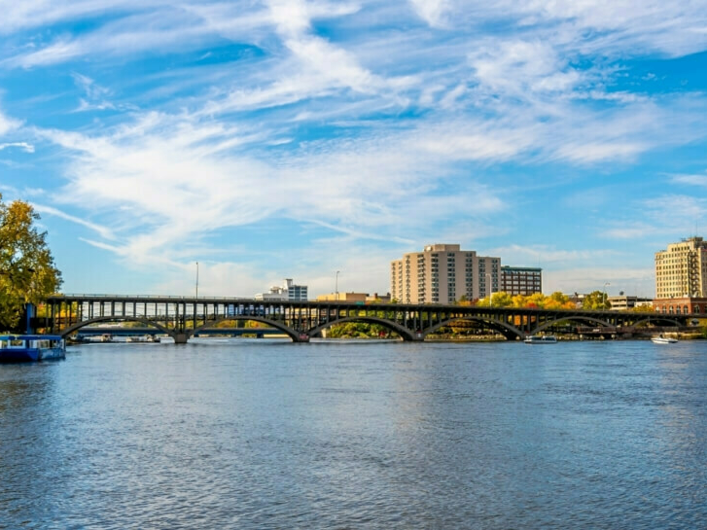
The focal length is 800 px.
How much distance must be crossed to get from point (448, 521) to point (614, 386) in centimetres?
4225

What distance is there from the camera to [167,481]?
26.2 metres

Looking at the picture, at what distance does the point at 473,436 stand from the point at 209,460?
11.8 metres

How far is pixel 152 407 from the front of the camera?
152 feet

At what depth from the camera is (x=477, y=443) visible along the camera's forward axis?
33.0m

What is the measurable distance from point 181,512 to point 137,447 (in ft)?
35.7

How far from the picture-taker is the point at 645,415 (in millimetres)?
41866

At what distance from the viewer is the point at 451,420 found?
4012 cm

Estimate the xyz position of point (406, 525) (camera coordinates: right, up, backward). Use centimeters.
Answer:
(138, -684, -2092)

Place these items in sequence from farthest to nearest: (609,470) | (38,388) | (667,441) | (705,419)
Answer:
(38,388) → (705,419) → (667,441) → (609,470)

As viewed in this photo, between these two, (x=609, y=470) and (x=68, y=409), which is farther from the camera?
(x=68, y=409)

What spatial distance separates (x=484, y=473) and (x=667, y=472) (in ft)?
21.0

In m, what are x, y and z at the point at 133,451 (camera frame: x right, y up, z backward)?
(-8.64, -7.35, -31.66)

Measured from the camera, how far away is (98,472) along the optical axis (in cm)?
2770

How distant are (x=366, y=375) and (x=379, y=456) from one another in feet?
139

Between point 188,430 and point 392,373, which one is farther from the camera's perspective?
point 392,373

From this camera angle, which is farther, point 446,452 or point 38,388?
point 38,388

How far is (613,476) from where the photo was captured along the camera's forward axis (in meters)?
26.7

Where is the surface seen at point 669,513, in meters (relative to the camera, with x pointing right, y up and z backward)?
(8.82, -6.94, -21.99)

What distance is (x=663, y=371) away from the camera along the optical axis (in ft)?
251

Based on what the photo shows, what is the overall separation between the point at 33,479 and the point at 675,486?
68.0 ft

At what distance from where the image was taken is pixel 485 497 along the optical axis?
23907 mm

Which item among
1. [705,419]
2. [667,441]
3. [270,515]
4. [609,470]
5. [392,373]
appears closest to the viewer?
[270,515]
